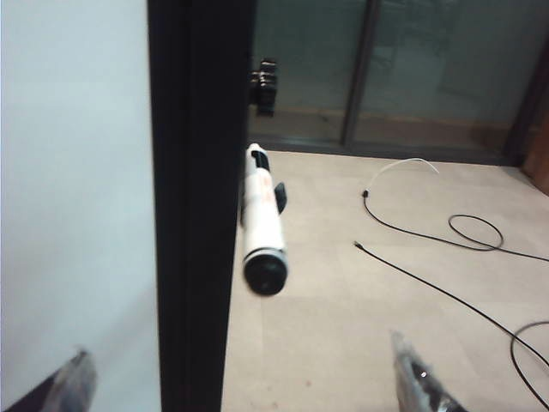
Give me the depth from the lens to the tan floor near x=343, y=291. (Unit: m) About 1.365 metres
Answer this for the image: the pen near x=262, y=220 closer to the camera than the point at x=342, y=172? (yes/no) Yes
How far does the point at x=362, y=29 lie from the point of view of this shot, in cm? About 207.1 centimetres
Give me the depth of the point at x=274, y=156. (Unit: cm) About 230.4 centimetres
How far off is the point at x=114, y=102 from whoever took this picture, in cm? About 15.1 centimetres
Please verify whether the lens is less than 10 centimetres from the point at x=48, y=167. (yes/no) No
